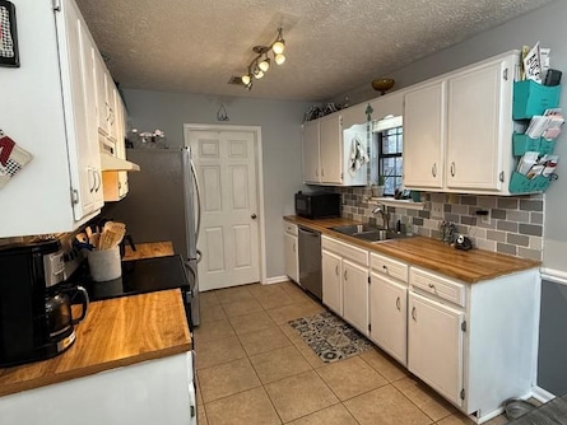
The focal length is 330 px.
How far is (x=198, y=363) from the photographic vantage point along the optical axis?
9.03 ft

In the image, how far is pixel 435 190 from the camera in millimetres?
2339

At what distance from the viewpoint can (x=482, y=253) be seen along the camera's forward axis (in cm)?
219

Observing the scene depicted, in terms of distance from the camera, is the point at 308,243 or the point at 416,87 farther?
the point at 308,243

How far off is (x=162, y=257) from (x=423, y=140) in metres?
2.19

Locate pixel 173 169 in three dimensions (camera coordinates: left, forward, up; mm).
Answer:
(979, 3127, 397)

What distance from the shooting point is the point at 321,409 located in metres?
2.13

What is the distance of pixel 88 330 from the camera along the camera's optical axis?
1479mm

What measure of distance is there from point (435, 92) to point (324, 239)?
1.75m

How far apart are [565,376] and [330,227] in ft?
7.20

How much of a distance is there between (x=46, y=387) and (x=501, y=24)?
9.84ft

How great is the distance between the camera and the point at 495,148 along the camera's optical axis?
73.0 inches

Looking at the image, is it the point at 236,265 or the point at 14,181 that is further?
the point at 236,265

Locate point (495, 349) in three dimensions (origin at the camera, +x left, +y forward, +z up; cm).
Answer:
(-127, 189, -82)

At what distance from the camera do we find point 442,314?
1.96 metres

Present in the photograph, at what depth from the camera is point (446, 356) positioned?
6.43 feet

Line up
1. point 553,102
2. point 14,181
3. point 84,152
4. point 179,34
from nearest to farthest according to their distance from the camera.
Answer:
1. point 14,181
2. point 84,152
3. point 553,102
4. point 179,34

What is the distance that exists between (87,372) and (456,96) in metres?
2.39

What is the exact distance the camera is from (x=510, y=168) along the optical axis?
186 cm

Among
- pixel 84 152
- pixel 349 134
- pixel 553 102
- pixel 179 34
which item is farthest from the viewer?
pixel 349 134

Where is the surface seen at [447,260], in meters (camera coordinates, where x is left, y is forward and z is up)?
(-1.09, 2.10, -0.31)

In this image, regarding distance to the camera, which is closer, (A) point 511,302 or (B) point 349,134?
(A) point 511,302

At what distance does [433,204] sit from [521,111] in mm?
1094
